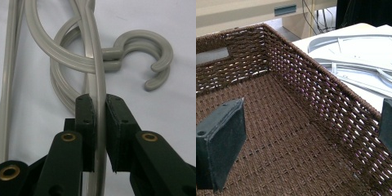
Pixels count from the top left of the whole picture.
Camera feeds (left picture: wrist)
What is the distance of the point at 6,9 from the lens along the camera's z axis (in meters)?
0.254

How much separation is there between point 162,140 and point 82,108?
3.8 cm

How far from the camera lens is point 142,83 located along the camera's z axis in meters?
0.201

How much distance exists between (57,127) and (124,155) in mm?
121

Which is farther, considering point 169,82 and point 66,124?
point 169,82

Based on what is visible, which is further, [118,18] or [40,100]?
[118,18]

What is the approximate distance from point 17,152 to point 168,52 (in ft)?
0.639

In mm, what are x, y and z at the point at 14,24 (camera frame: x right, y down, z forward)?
(-113, -100, 232)

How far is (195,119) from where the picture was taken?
18.4cm

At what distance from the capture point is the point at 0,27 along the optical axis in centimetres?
24.2

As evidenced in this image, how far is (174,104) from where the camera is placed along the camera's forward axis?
0.626 feet

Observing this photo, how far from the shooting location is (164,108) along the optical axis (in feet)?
0.623

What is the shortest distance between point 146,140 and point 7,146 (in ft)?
0.526

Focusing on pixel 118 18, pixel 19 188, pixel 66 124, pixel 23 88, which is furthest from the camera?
pixel 118 18

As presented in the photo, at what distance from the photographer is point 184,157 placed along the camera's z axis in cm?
17.2

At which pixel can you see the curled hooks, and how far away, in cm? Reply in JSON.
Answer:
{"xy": [158, 53], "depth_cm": 21.0}

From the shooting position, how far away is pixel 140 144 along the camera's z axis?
6.8 cm

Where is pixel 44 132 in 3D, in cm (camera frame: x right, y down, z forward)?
(-5.7, 3.7, 18.5)
